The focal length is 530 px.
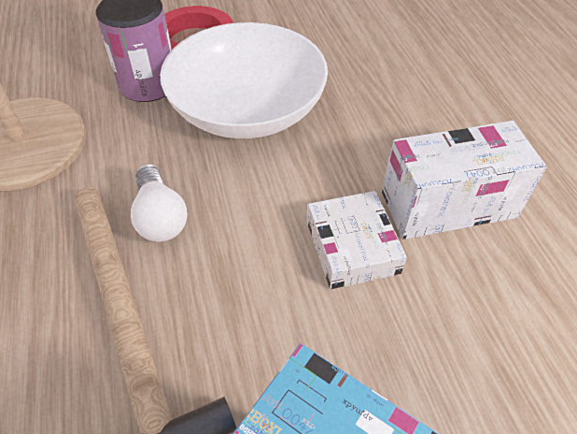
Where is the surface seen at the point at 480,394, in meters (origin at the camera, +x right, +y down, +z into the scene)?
(0.157, 0.145, 0.430)

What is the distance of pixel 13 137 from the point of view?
22.88 inches

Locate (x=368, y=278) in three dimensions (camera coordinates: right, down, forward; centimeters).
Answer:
(7.4, 5.7, 49.0)

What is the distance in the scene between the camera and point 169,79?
61.4 centimetres

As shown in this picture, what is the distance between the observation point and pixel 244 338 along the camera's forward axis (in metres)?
0.459

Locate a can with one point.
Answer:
(135, 42)

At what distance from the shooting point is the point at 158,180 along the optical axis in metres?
0.525

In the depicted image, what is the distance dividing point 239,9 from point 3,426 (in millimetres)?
619

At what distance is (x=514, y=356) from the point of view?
0.450m

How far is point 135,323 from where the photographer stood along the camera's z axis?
0.444 meters

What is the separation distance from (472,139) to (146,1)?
0.386 meters

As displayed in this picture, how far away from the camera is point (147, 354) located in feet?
1.402

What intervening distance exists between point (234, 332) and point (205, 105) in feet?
0.990

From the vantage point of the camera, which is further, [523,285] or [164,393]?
[523,285]

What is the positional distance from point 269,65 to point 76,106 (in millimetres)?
246

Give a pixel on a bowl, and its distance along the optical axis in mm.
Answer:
[244, 79], 672 mm

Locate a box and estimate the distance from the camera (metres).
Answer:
(459, 178), 0.472 metres

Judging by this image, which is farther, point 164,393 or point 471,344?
point 471,344

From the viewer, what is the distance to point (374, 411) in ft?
0.866

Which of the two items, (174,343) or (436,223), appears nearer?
(174,343)
